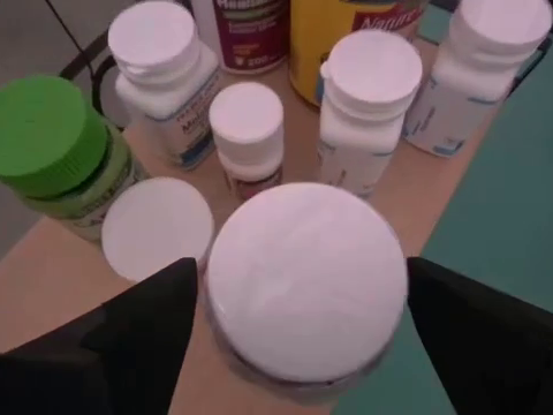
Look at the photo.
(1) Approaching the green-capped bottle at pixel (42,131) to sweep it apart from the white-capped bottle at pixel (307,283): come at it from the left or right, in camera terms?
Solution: right
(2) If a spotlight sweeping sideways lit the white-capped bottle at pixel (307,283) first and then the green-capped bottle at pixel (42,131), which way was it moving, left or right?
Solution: left
